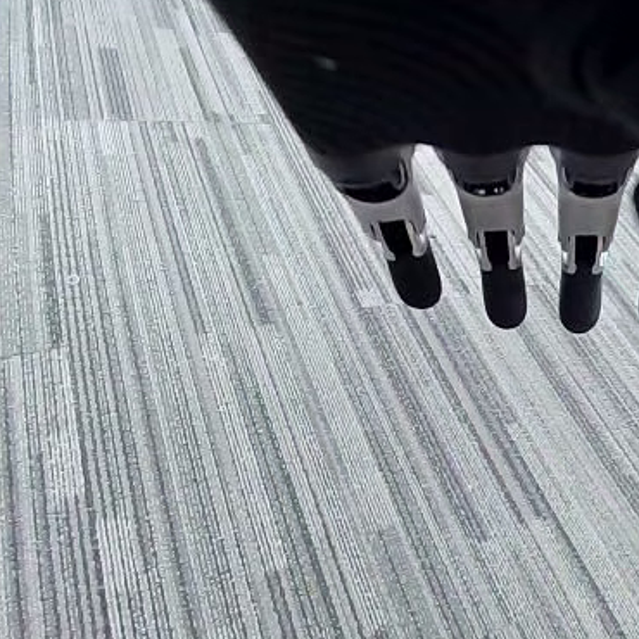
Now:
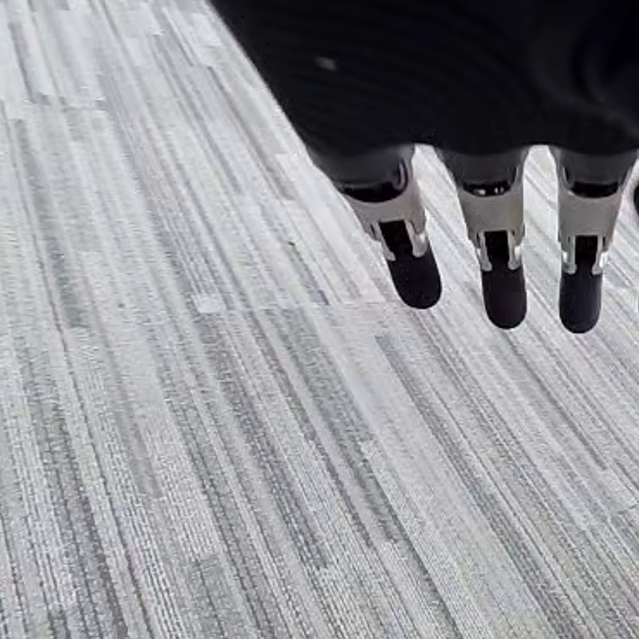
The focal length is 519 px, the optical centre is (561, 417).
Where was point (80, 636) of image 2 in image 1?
[291, 594]
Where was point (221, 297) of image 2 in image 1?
[379, 291]
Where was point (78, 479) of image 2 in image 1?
[280, 457]
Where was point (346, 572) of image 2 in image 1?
[503, 546]
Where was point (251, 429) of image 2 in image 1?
[413, 412]
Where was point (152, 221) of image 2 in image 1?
[318, 225]
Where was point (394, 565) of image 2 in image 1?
[545, 541]
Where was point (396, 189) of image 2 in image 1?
on the gripper
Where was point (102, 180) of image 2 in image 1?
[274, 190]
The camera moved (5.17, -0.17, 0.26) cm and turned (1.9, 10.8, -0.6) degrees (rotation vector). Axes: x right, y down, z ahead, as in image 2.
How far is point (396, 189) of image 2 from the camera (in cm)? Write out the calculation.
Match in image 1: it moves with the camera, so can't triangulate
Estimated depth: about 12.8 cm
